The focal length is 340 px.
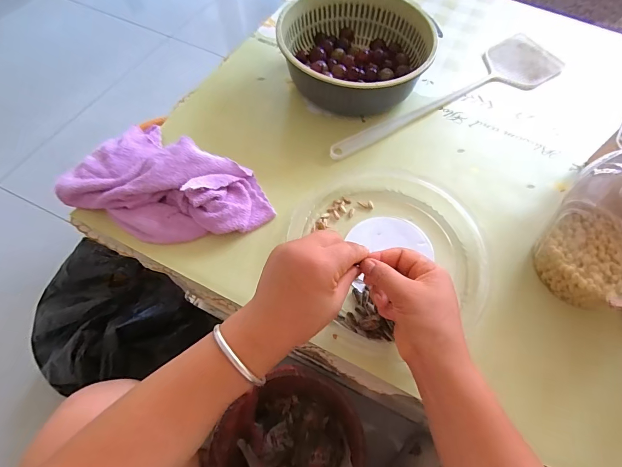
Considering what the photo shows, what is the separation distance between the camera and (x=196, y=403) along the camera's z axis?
280 millimetres

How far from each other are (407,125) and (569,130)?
247mm

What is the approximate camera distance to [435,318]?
0.272 meters

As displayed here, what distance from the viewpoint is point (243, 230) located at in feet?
1.364

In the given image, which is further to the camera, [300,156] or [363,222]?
[300,156]

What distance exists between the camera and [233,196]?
424 mm

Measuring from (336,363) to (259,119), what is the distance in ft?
1.131

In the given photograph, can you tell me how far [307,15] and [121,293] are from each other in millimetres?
604

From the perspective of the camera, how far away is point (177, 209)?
42.3 centimetres

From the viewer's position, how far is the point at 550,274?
0.366m

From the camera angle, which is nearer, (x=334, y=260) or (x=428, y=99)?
(x=334, y=260)

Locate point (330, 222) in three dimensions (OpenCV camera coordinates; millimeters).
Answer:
(26, -14, 426)

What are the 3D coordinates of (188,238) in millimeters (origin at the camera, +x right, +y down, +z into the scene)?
(-142, 5, 414)

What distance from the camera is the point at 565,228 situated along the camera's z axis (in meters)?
0.370

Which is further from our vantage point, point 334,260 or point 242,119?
point 242,119

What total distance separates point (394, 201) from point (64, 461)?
1.309ft

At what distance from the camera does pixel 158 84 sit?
1499 mm

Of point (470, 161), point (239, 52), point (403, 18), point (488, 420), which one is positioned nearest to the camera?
point (488, 420)

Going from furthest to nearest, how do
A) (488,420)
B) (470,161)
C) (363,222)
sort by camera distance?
(470,161)
(363,222)
(488,420)

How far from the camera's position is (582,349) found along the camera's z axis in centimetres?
34.4

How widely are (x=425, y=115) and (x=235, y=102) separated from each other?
28.3 centimetres

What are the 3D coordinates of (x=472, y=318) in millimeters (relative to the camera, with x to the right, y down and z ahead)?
(180, 94, 370)

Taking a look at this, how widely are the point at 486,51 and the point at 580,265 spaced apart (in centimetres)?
42.6
